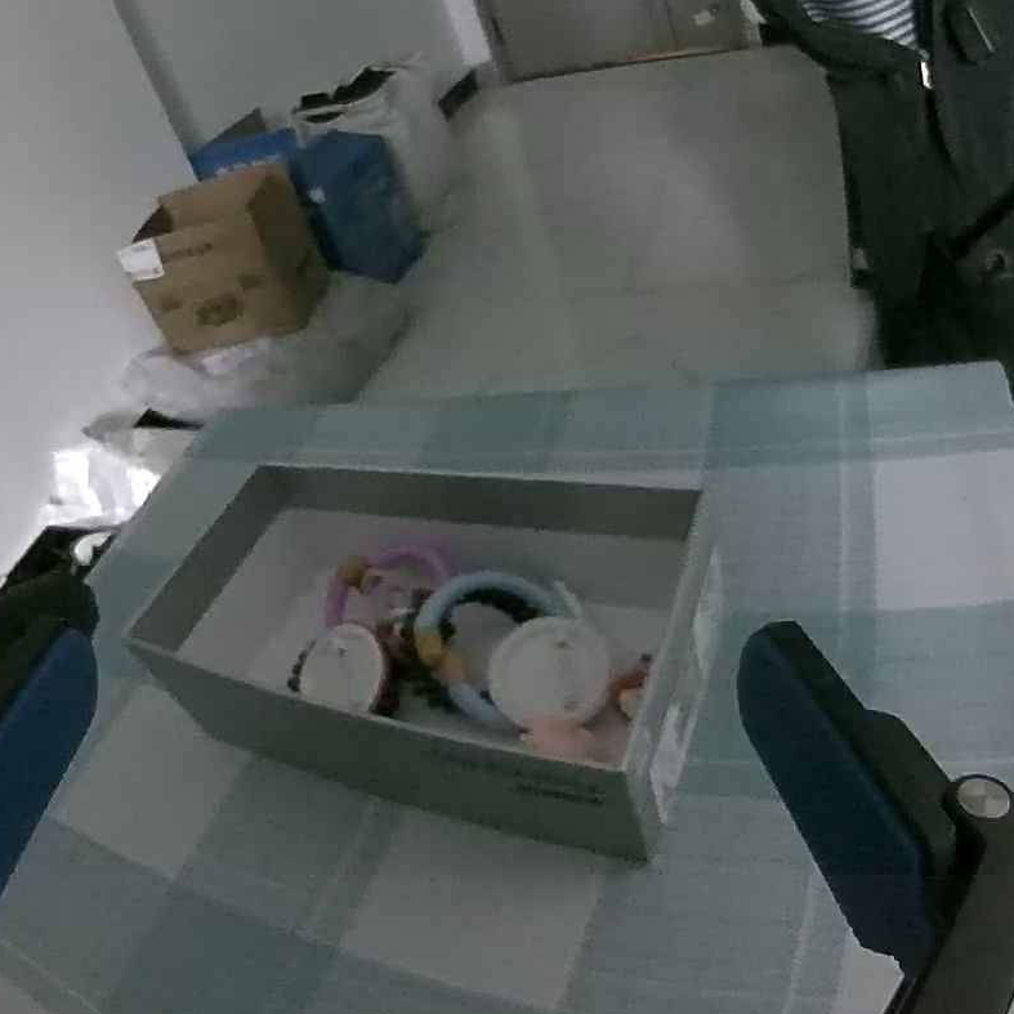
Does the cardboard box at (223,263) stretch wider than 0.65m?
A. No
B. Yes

A

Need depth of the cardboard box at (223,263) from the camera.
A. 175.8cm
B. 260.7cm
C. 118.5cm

C

